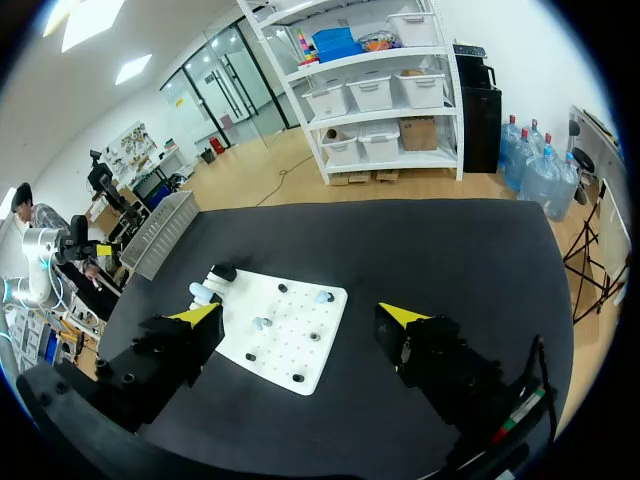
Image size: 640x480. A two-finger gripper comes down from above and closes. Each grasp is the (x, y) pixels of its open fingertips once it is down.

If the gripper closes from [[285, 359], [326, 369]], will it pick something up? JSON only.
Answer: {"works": false, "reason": "misses"}

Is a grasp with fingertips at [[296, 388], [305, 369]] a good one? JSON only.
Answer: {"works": true}

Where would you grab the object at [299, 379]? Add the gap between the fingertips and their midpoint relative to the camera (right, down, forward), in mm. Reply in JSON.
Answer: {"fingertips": [[294, 388], [304, 367]], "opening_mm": 32, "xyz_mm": [-9, 183, 221]}

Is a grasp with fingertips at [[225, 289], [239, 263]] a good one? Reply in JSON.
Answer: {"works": true}

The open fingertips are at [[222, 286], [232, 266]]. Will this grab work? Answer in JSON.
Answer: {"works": true}

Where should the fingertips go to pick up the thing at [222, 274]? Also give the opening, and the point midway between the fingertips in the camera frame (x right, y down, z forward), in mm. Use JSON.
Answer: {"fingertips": [[223, 289], [232, 263]], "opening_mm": 61, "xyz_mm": [-153, 83, 386]}

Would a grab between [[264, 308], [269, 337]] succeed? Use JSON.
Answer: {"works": true}

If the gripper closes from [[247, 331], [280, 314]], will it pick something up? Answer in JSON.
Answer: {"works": true}

